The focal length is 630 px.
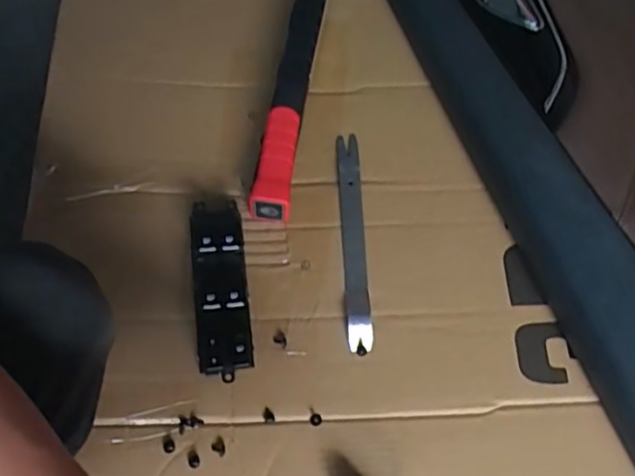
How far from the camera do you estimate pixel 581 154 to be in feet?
2.040

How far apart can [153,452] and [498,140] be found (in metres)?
0.461

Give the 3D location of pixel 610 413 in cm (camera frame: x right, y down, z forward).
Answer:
(26.2, 15.7, 56.4)

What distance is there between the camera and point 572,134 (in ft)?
2.075

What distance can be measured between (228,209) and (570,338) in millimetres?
345

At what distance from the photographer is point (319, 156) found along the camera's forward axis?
2.281 ft

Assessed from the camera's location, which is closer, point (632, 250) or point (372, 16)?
point (632, 250)

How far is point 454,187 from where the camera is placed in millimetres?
680

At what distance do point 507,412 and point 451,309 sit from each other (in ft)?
0.354

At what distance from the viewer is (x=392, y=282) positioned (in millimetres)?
630

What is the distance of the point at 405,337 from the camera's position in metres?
0.607

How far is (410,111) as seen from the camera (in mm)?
722

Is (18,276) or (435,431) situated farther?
(435,431)

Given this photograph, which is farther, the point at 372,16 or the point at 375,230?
the point at 372,16

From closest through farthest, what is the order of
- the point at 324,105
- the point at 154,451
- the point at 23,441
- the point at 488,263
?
the point at 23,441
the point at 154,451
the point at 488,263
the point at 324,105

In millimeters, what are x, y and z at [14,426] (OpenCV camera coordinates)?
(-133, 83, 277)

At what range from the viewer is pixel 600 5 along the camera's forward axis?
2.394ft

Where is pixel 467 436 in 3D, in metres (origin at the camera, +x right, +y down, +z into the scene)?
(0.135, 0.180, 0.572)

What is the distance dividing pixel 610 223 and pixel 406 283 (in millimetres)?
199

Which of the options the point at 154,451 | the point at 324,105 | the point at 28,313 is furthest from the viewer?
the point at 324,105

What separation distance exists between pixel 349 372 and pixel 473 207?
222 millimetres

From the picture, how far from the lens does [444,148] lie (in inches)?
27.40

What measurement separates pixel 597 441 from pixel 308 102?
17.99 inches
